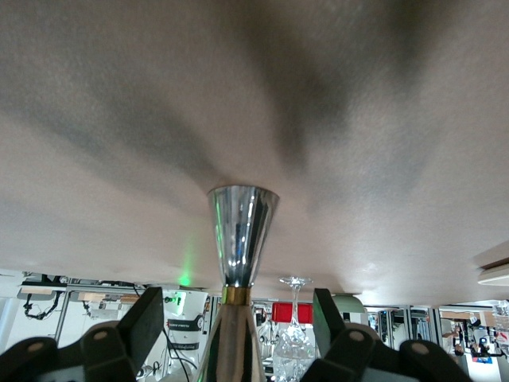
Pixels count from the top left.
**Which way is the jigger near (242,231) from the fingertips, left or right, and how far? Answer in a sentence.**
My estimate is 0.3 centimeters to the right.

